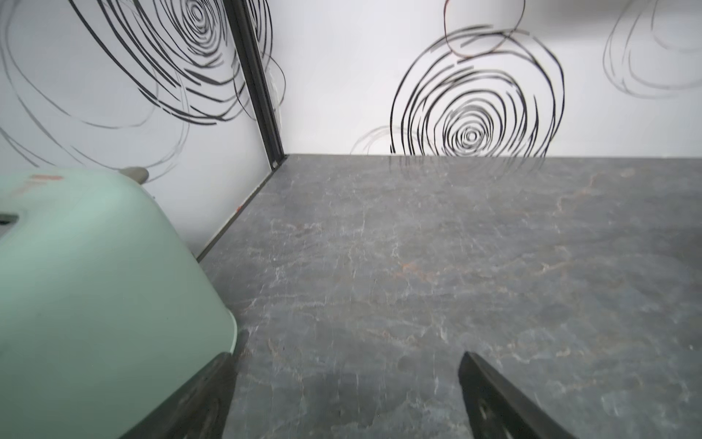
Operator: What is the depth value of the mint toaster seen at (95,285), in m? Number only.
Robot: 0.113
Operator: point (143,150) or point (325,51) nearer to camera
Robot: point (143,150)
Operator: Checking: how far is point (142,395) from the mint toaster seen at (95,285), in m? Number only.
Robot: 0.067
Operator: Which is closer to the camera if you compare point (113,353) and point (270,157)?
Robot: point (113,353)
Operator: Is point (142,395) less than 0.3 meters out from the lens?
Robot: yes
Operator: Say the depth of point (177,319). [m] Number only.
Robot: 0.160
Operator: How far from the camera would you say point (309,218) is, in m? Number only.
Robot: 0.368
